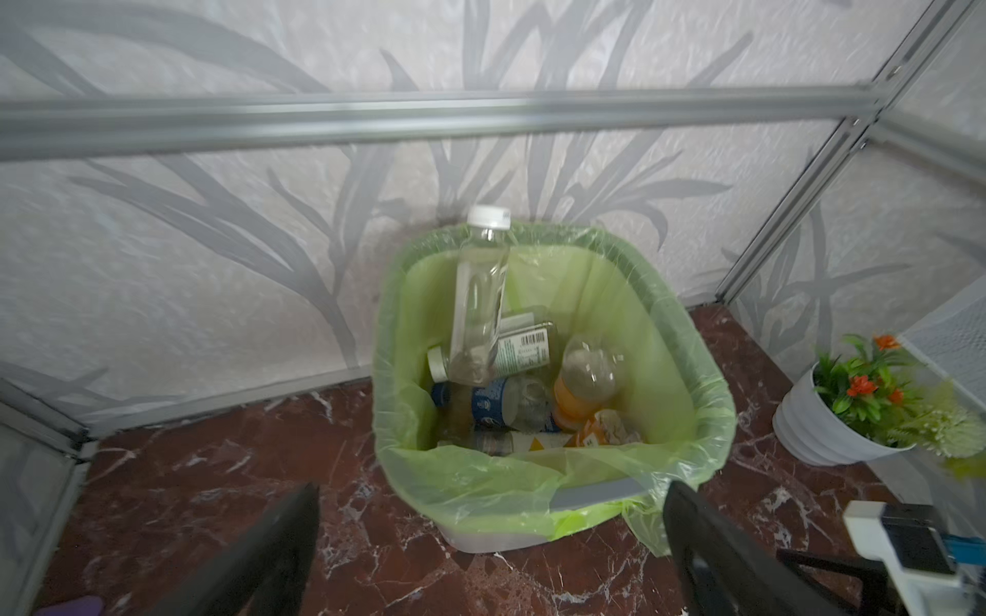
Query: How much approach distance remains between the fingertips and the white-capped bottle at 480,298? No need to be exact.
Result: 11 inches.
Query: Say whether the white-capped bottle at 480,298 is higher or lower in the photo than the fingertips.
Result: Higher.
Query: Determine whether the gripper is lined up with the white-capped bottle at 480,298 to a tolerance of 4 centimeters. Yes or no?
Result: No.
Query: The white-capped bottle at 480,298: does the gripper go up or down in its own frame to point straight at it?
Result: Down.
